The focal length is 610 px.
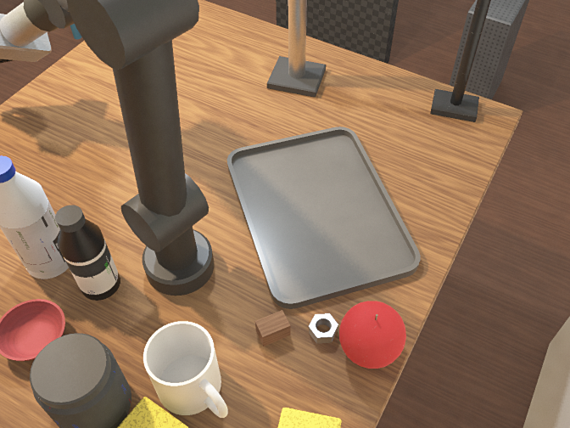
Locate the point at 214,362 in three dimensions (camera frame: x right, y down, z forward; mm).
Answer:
(-77, 163, 669)

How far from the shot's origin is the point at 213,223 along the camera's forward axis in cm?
88.0

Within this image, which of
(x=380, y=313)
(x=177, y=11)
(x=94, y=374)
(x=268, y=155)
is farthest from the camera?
(x=268, y=155)

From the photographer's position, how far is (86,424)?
25.60 inches

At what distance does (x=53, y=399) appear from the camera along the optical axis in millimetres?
613

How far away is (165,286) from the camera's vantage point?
2.581 ft

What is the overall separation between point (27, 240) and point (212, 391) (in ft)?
1.003

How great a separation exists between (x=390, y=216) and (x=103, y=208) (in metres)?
0.420

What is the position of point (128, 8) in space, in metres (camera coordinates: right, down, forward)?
(-0.116, -0.153, 0.456)

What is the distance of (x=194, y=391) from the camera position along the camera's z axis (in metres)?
0.662

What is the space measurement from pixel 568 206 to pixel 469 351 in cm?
58.9

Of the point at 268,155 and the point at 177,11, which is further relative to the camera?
the point at 268,155

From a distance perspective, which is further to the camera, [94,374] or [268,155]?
[268,155]

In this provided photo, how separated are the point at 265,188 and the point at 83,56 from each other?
46.5 centimetres

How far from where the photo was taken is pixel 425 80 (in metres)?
1.077

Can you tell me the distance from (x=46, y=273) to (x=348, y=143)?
48.5 cm

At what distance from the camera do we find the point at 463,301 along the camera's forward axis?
5.043 ft

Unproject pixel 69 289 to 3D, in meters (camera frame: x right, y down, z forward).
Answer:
(-0.285, 0.099, 0.815)

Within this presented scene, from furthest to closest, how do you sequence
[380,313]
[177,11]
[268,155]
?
[268,155] > [380,313] > [177,11]

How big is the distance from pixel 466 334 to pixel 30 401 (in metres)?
1.066

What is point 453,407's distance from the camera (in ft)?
4.488

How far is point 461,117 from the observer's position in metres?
1.007
